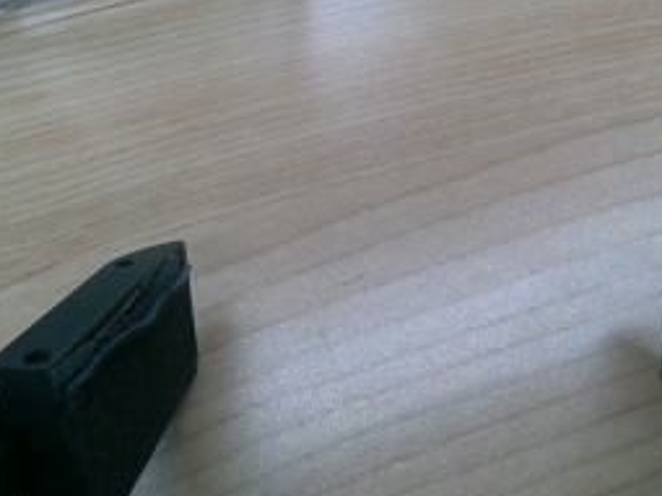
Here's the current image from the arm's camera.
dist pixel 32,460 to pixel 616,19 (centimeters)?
14.7 cm
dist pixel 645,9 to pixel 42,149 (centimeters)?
14.5 cm
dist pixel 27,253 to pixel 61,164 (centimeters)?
2.1 cm
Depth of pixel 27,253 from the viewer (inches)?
4.5 in
